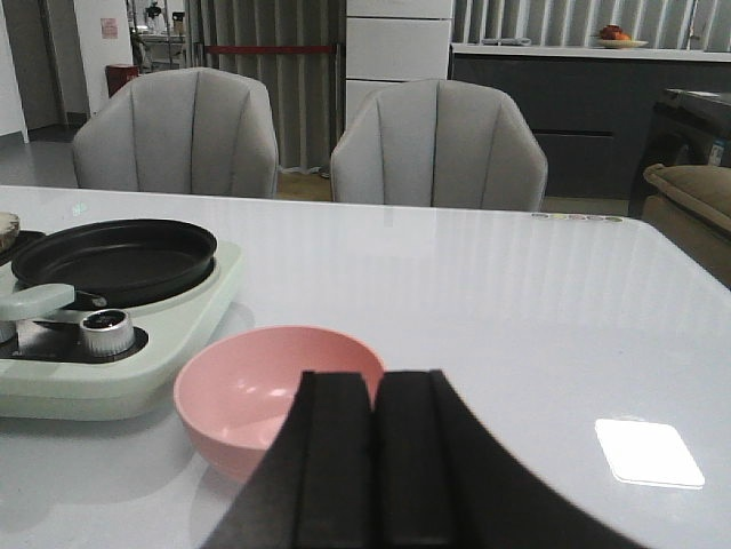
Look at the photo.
Looking at the spot at (134,407) and the spot at (463,223), the camera sits closer to the spot at (134,407).
Looking at the spot at (205,379) and the spot at (154,223), the camera sits closer to the spot at (205,379).
Looking at the spot at (134,360) and the spot at (451,164), the camera sits closer to the spot at (134,360).
The camera sees the spot at (680,135) at a depth of 74.0 in.
In the real scene, the spot at (205,379) and the spot at (134,360) are separated by 1.9 in, point to point.
